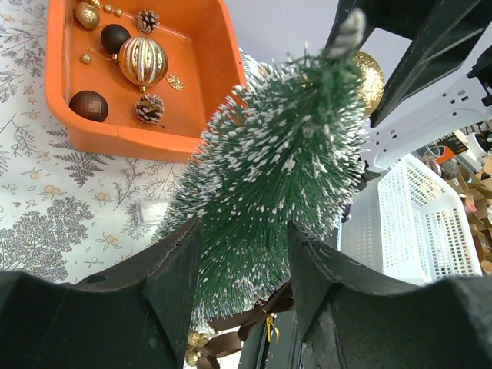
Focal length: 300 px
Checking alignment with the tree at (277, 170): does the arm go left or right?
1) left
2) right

2

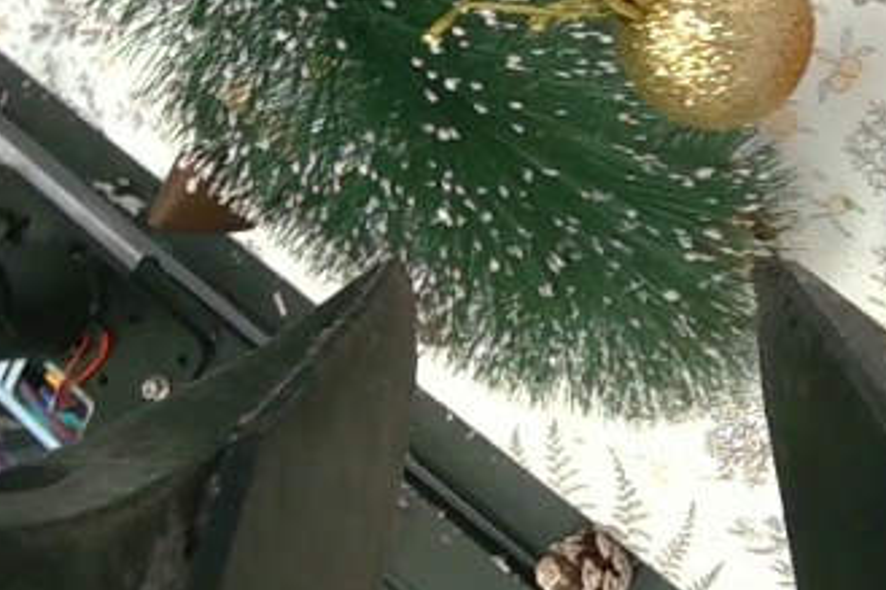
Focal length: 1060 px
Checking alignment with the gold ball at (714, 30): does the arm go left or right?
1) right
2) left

1

